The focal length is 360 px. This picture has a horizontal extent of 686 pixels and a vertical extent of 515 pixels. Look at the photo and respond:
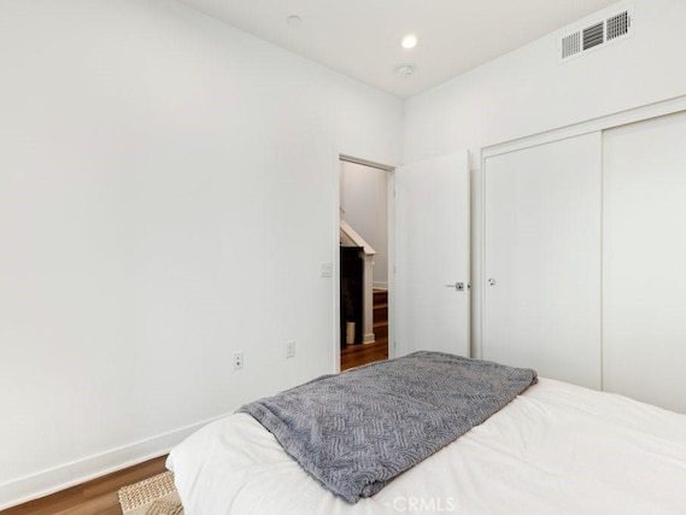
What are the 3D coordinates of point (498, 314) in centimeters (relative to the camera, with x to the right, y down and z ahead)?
(124, 45, 293)

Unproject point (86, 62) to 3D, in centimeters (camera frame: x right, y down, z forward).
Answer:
(-138, -104, 185)

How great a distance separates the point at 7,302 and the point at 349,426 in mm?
1717

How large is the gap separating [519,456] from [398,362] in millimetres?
843

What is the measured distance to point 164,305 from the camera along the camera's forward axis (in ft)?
6.98

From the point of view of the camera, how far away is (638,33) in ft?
7.37

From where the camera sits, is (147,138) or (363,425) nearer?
(363,425)

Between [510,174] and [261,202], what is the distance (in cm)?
195

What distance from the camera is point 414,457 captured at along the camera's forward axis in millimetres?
1052

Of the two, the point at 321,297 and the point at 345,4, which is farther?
the point at 321,297

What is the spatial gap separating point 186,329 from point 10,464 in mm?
994

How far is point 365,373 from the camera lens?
5.69 feet

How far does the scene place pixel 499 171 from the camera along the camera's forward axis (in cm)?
295

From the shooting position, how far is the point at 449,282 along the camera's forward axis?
3105 millimetres

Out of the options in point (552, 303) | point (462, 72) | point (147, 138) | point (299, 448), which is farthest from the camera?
point (462, 72)

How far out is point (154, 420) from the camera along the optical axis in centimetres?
210

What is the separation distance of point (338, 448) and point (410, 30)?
2.67 m

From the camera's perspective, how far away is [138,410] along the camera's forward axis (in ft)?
6.66

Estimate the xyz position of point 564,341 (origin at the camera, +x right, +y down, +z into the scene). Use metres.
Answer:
(1.55, 0.59, 2.58)

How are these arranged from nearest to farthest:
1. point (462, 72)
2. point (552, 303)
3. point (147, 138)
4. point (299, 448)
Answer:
point (299, 448), point (147, 138), point (552, 303), point (462, 72)

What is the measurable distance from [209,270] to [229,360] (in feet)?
2.08

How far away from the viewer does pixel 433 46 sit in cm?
275

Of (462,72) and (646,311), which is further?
(462,72)
